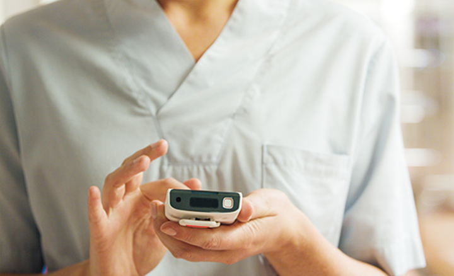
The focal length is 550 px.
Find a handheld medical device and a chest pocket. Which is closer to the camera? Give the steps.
Handheld medical device: pixel (202, 207), depth: about 45.4 cm
Chest pocket: pixel (310, 184), depth: about 64.1 cm
Depths: 45.4 < 64.1
Closer to the camera: handheld medical device
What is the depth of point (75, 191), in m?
0.619
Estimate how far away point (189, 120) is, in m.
0.622
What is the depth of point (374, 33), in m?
0.682
